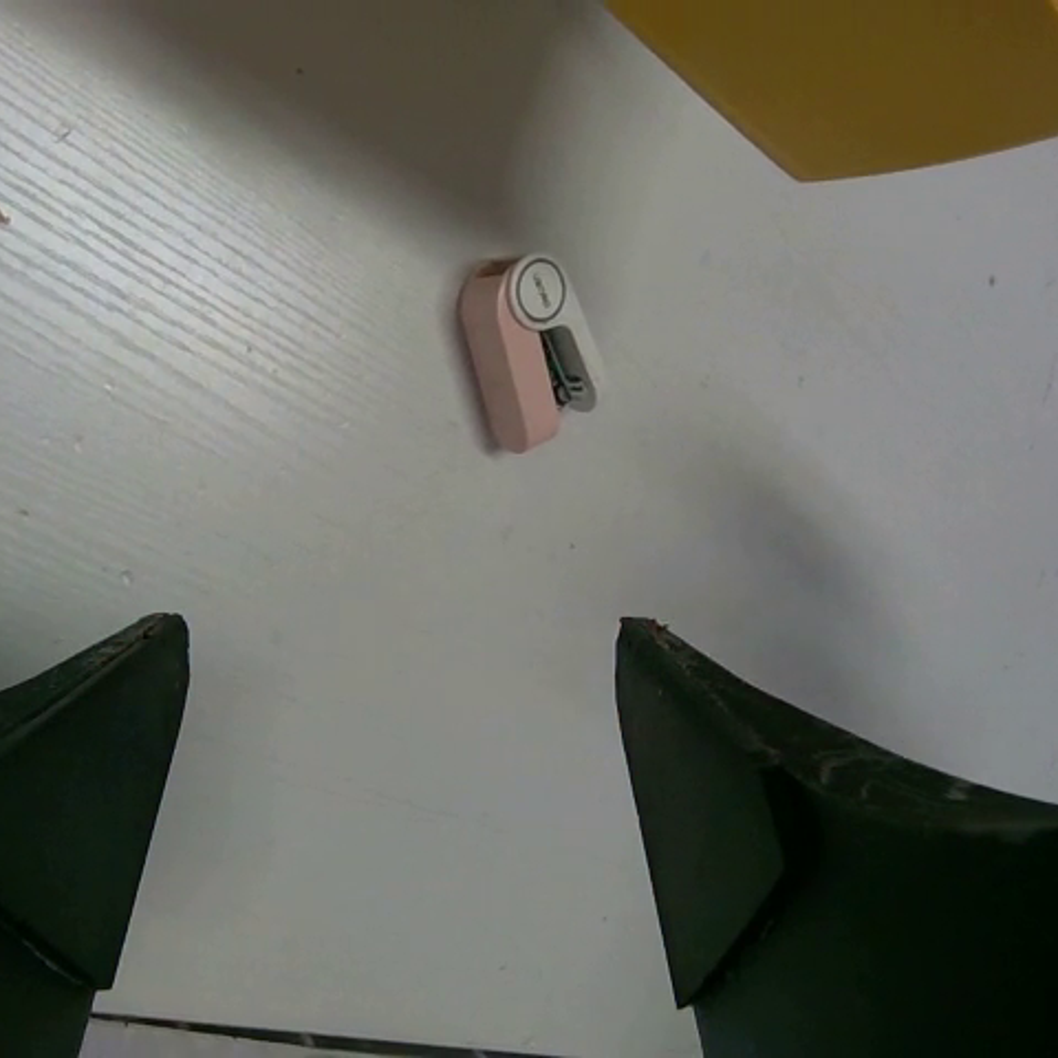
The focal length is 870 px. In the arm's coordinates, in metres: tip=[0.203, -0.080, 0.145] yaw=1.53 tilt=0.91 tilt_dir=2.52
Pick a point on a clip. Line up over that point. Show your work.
Clip: pixel (530, 342)
Going straight down, the gripper lands at: (152, 532)
Error right in the image ≈ 0.123 m
Error up in the image ≈ 0.059 m
Image right, in the arm's axes = (cos(yaw), sin(yaw)) = (cos(1.53), sin(1.53)) = (0.041, 0.999)
Image up, in the arm's axes = (-sin(yaw), cos(yaw)) = (-0.999, 0.041)
Move = error right × image right + error up × image up = 0.123 × (0.041, 0.999) + 0.059 × (-0.999, 0.041) = (-0.054, 0.125) m
Goal = tip + move = (0.203, -0.080) + (-0.054, 0.125) = (0.149, 0.045) m
Distance to move = √((-0.054)² + 0.125²) = 0.136 m
Already lined up (within 0.02 m)? 0.136 ≥ 0.02, so no
